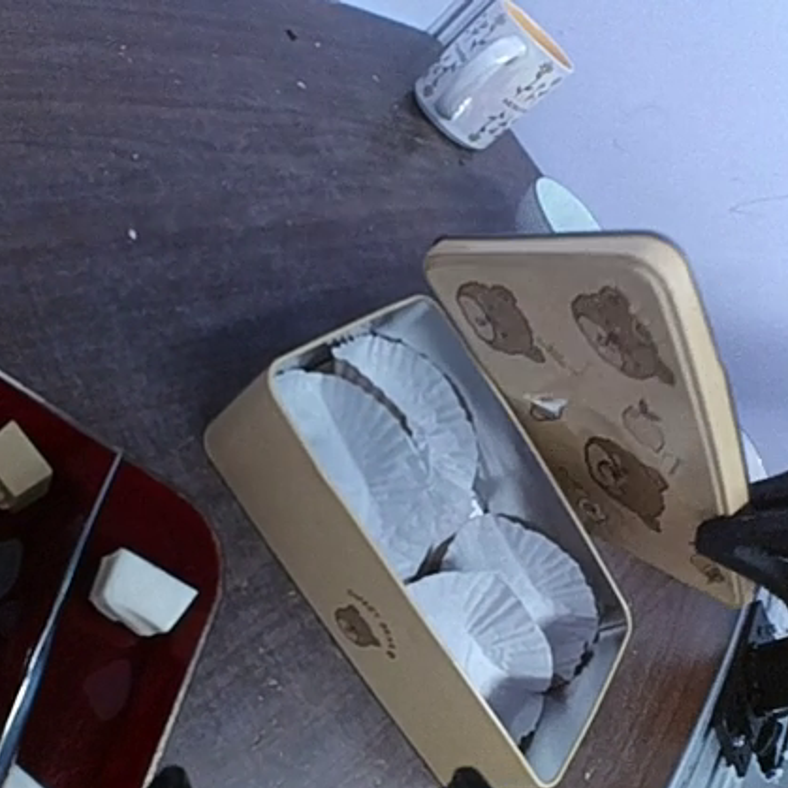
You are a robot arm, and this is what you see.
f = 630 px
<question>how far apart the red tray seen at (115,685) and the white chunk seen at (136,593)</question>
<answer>About 35 millimeters</answer>
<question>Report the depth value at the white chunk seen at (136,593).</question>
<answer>About 176 millimeters</answer>
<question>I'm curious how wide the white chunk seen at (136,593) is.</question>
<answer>About 27 millimeters</answer>
